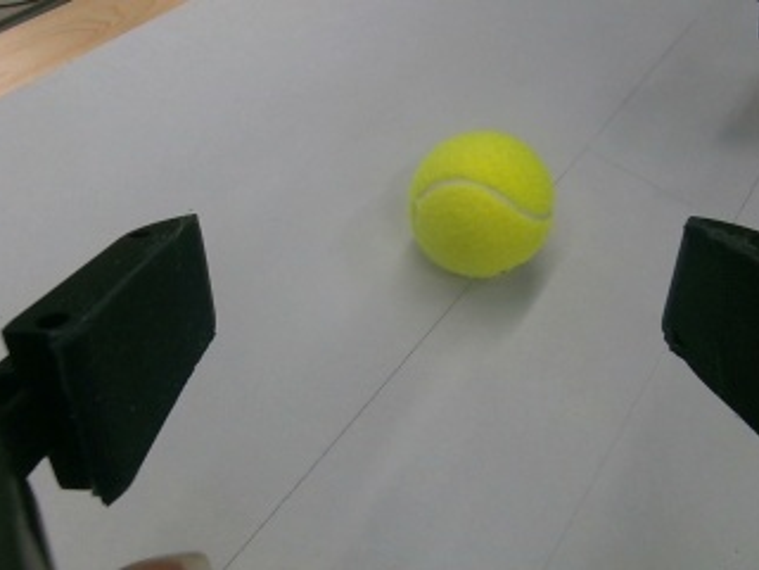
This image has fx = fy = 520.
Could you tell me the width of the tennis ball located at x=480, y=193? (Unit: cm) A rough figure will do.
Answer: 6
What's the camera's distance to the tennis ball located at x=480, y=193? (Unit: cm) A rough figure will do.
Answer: 21
